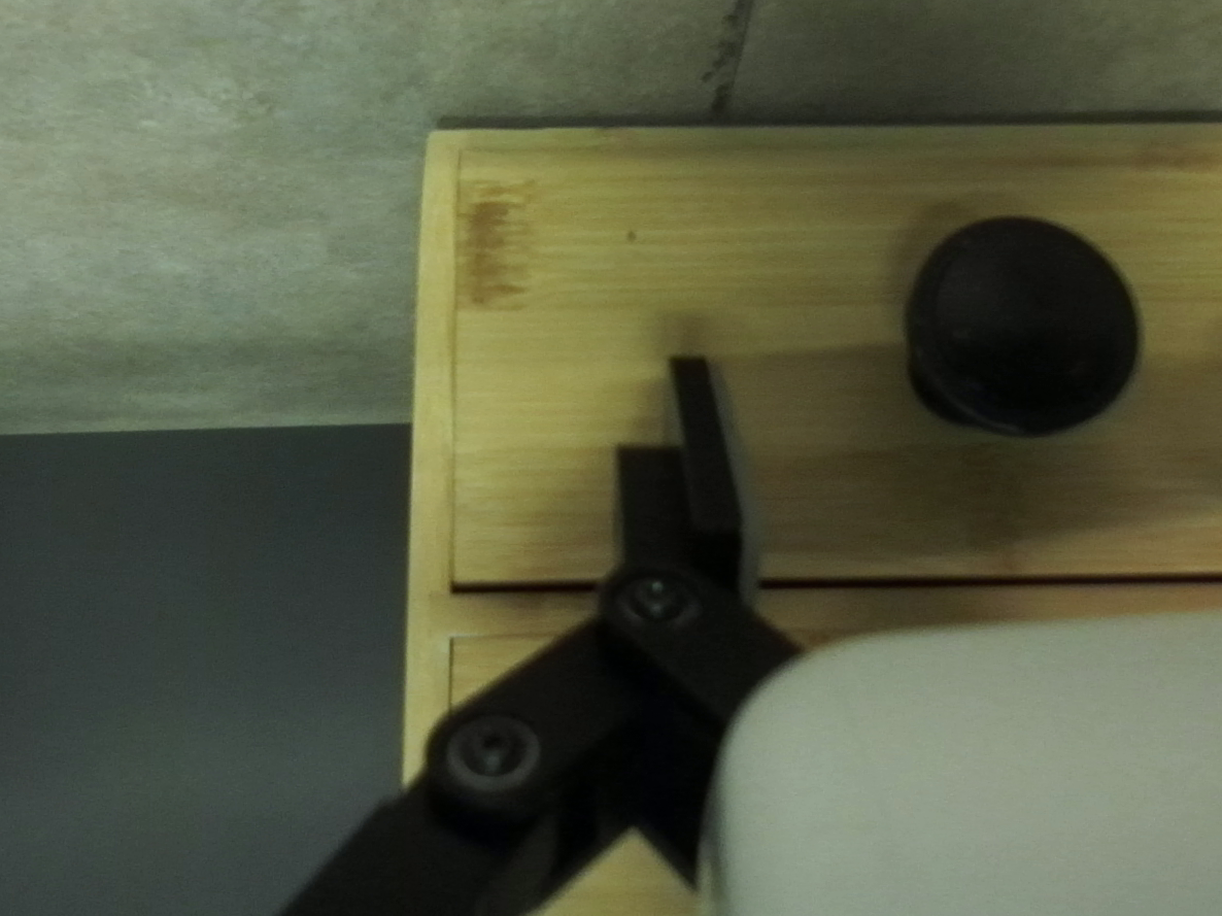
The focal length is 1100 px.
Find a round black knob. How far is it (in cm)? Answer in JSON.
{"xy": [1022, 311], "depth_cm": 16.0}
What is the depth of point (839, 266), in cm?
17.1
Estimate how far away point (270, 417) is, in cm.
39.1
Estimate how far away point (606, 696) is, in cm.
10.2
